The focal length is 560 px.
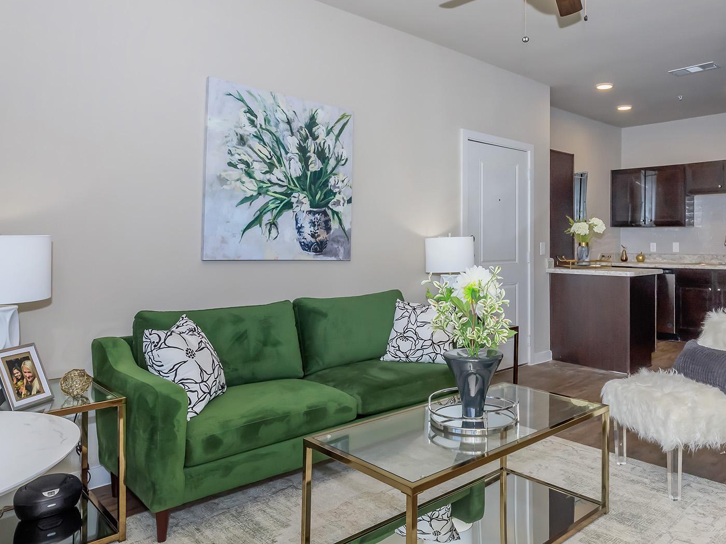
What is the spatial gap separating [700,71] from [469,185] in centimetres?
243

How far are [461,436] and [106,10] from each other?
2.71 metres

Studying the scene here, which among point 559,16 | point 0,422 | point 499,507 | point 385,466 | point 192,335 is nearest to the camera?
point 0,422

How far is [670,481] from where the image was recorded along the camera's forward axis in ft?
8.32

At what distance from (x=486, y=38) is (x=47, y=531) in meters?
4.01

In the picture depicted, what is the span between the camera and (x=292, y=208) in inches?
144

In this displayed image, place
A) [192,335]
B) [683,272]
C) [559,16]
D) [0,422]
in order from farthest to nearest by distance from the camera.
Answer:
[683,272] → [559,16] → [192,335] → [0,422]

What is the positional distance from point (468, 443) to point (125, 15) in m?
2.72

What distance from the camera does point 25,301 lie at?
2.35 m

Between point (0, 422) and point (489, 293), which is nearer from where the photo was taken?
point (0, 422)

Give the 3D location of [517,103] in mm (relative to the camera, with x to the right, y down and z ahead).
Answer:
(1479, -1593, 5136)

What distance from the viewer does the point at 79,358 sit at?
301 cm

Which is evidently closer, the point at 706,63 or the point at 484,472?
the point at 484,472

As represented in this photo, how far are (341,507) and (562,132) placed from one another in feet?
17.5

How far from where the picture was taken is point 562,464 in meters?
2.98

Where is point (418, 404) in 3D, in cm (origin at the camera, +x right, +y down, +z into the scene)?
(32, 74, 312)

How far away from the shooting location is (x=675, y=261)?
690 cm

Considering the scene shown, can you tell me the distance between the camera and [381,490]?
2.76 m

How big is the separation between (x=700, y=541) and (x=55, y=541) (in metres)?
2.57

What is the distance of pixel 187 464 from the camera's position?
2414 mm

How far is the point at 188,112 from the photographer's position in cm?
327

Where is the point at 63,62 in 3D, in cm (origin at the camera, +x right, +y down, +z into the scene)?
(-141, -101, 289)

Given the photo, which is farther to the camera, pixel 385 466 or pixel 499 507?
pixel 499 507
